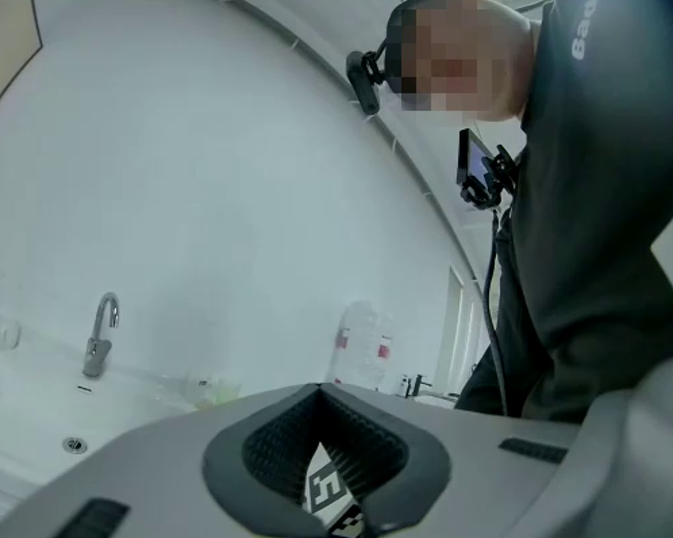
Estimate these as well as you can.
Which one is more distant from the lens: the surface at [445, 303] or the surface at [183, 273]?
surface at [445, 303]
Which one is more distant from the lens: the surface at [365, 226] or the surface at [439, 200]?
surface at [439, 200]
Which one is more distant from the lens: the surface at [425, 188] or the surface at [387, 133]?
surface at [425, 188]
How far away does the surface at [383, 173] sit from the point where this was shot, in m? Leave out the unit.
1.53
